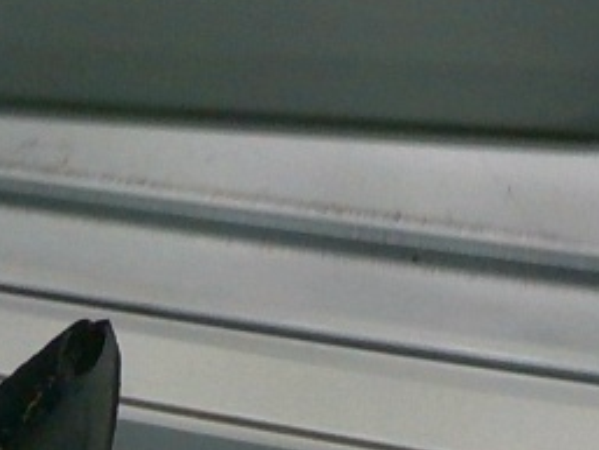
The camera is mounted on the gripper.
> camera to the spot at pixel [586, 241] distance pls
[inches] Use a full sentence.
The distance between the lens and the spot at pixel [586, 241] is 7 in.
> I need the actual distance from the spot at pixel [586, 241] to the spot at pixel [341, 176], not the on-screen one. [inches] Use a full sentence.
A straight line from the spot at pixel [586, 241] to the spot at pixel [341, 176] would be 2 in long.
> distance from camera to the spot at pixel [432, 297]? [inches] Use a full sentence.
The estimated depth of the spot at pixel [432, 297] from the camera is 8 in.
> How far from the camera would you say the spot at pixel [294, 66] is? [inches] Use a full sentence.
The distance from the camera to the spot at pixel [294, 66] comes out to 8 in.
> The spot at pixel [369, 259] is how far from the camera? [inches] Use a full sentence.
As far as I can tell, the spot at pixel [369, 259] is 8 in from the camera.
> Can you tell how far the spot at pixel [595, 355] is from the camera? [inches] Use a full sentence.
The distance between the lens and the spot at pixel [595, 355] is 8 in.
